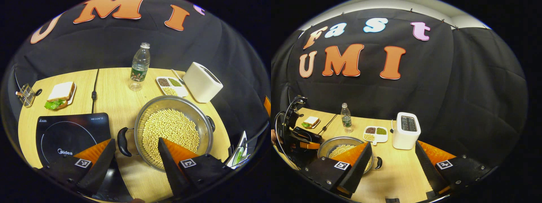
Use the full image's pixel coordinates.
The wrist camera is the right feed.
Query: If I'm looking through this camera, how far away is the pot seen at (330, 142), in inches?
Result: Around 11 inches.
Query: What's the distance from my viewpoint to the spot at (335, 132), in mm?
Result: Around 421 millimetres.
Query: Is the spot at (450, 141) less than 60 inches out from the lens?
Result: Yep.
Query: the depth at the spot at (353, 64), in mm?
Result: Around 541 millimetres.
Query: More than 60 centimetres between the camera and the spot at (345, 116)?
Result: Nope.
